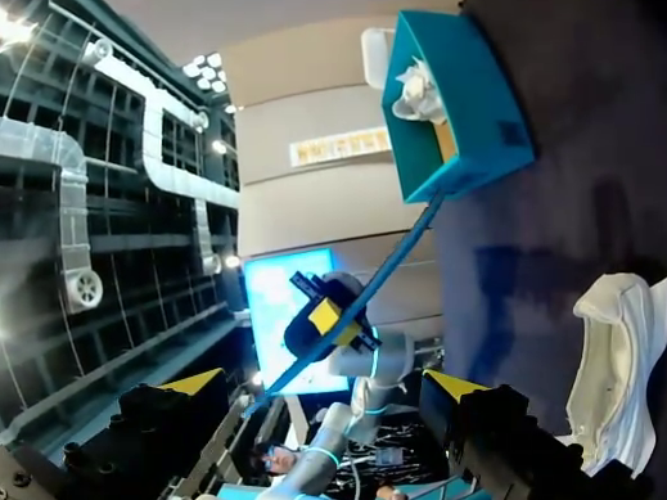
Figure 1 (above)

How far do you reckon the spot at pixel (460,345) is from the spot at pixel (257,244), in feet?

5.4

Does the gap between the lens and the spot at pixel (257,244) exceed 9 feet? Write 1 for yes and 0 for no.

0

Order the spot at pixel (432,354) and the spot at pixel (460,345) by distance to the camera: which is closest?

spot at pixel (460,345)

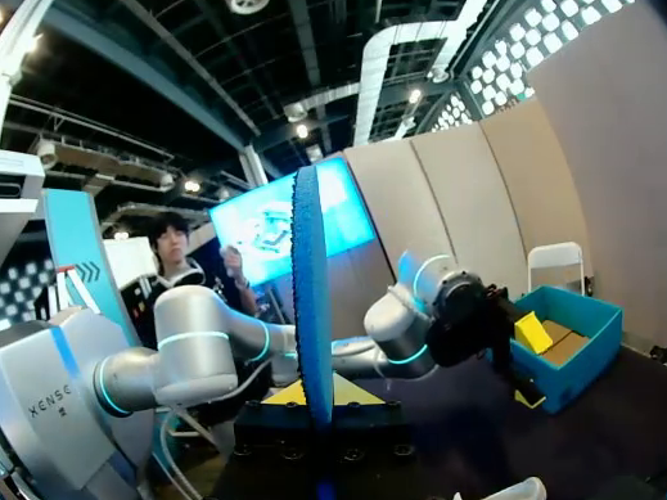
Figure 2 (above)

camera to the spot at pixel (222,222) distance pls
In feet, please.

6.0

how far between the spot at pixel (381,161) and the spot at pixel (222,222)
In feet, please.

4.2

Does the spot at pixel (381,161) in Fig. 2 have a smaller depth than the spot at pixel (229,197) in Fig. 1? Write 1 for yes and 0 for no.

1

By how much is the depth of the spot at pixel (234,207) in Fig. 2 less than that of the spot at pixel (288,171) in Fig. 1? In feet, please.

1.3

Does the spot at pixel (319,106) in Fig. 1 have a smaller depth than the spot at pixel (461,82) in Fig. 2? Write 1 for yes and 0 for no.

1

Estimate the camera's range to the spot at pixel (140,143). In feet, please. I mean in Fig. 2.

13.3

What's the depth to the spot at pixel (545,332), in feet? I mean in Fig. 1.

1.1

